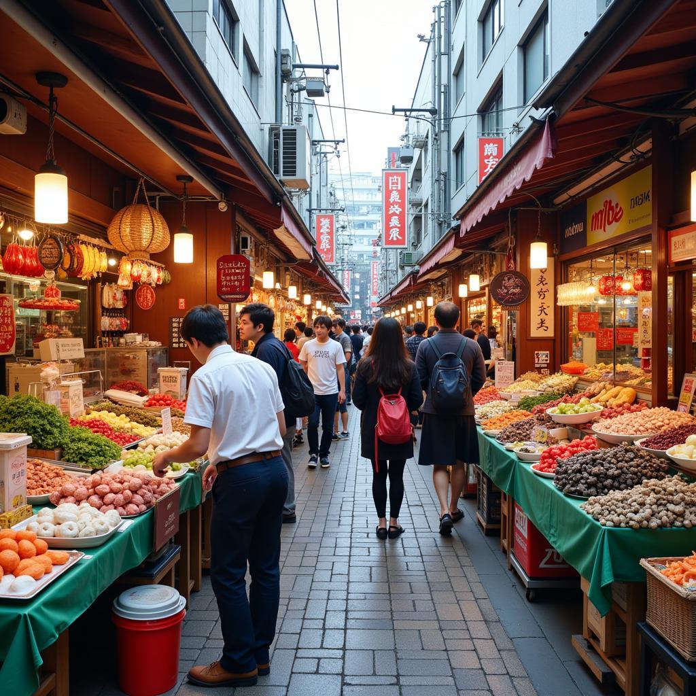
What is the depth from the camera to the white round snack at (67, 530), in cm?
338.3
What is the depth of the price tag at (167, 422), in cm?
637.1
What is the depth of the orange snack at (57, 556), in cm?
310.5
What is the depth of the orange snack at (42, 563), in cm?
299.8
